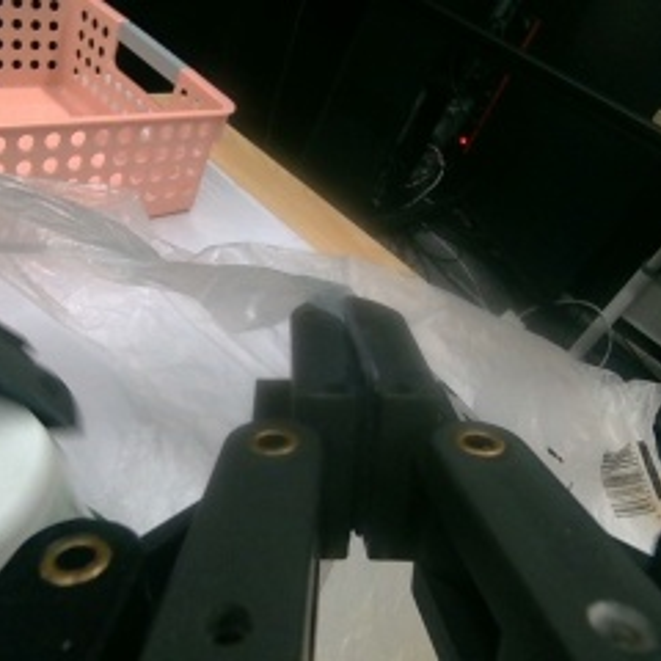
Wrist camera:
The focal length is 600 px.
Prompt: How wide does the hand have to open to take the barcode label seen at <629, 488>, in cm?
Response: I'd say 2.2 centimeters.

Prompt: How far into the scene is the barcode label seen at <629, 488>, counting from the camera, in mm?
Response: Estimated at 300 millimeters.

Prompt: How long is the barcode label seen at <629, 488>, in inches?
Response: around 1.2 inches

